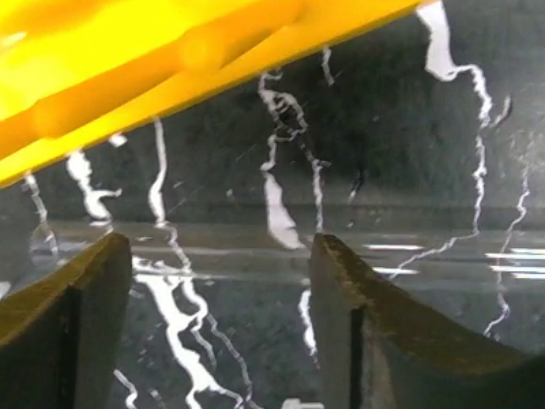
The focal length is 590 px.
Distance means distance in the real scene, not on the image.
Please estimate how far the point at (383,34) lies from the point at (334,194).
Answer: Somewhere around 5.1 cm.
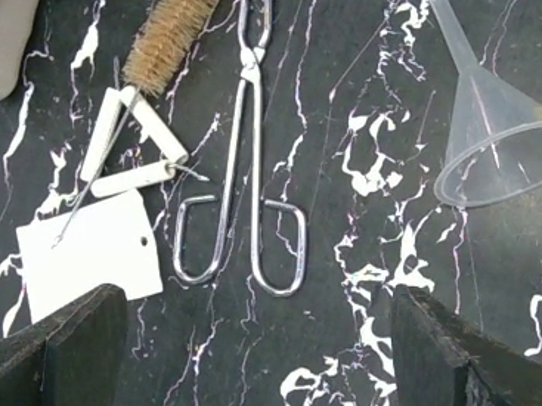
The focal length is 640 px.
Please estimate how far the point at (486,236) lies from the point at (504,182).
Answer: Somewhere around 2.6 cm.
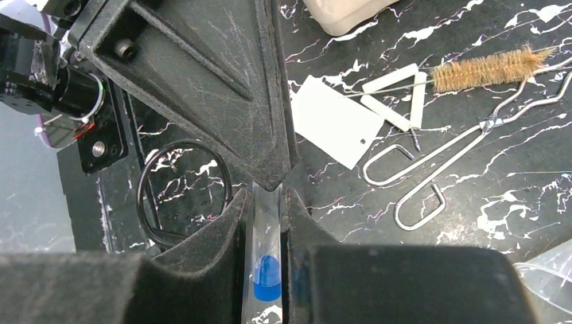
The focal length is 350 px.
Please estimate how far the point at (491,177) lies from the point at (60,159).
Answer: Somewhere around 52.2 cm.
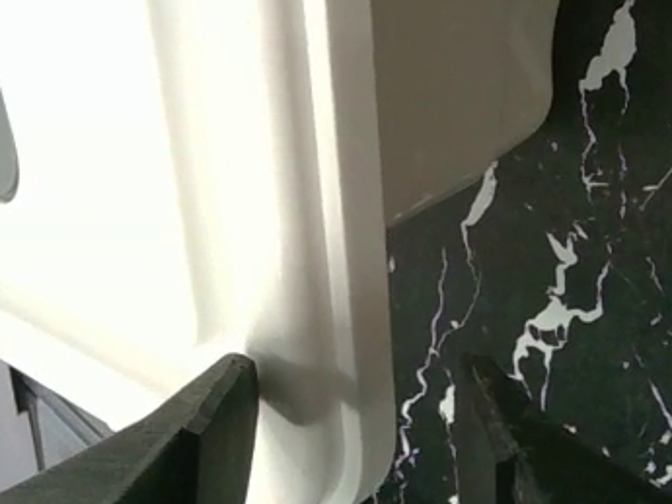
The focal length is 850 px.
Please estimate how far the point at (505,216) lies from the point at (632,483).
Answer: Somewhere around 22.2 cm.
